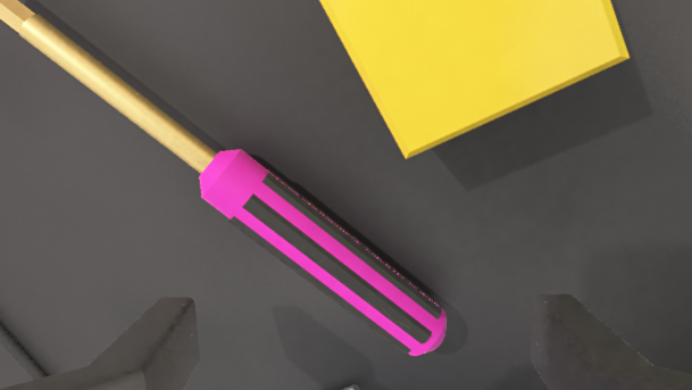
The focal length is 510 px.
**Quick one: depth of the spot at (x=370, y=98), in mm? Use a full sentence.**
The camera sees the spot at (x=370, y=98) at a depth of 100 millimetres.

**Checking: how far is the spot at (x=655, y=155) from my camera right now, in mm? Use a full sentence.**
From the lens, the spot at (x=655, y=155) is about 98 millimetres away.

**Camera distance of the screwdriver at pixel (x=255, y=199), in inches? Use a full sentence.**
The z-distance from the camera to the screwdriver at pixel (x=255, y=199) is 3.9 inches.

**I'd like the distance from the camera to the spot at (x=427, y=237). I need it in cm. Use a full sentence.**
The spot at (x=427, y=237) lies at roughly 11.2 centimetres from the camera.

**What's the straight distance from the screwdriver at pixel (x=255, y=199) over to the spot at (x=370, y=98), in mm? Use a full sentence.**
The segment joining the screwdriver at pixel (x=255, y=199) and the spot at (x=370, y=98) has a length of 30 millimetres.

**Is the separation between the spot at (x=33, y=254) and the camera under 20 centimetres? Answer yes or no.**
Yes

